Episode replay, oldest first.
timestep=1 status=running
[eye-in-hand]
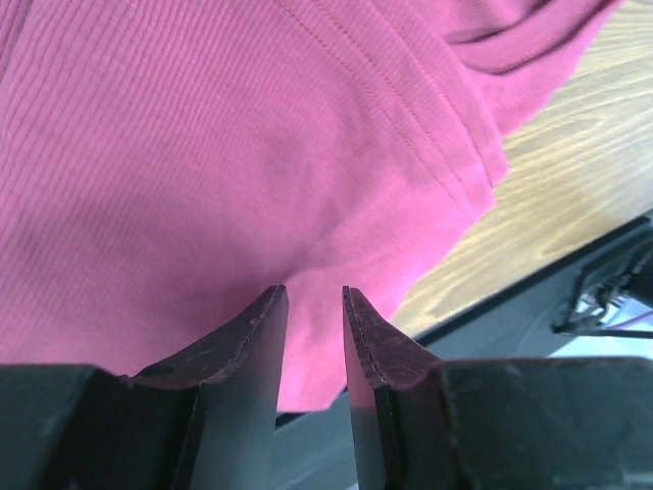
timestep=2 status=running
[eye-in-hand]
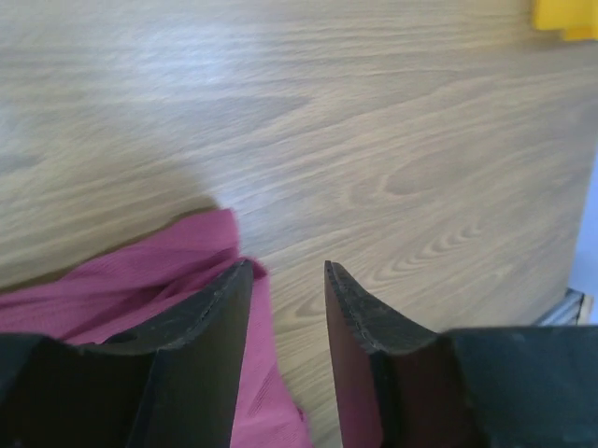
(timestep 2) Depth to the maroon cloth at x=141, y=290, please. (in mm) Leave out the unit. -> 168
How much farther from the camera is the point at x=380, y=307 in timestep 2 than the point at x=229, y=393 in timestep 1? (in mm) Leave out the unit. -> 28
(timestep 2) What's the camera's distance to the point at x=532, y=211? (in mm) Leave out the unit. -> 403
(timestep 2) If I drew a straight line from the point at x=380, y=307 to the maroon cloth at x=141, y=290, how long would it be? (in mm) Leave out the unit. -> 120
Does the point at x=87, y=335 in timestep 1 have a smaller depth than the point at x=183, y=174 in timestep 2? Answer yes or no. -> yes
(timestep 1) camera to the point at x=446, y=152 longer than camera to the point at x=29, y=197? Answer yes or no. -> yes
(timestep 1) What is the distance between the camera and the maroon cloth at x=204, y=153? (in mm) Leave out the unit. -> 111
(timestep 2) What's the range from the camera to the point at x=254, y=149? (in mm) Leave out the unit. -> 199
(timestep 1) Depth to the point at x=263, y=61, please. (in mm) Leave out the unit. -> 107
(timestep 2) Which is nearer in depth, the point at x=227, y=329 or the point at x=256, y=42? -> point at x=227, y=329
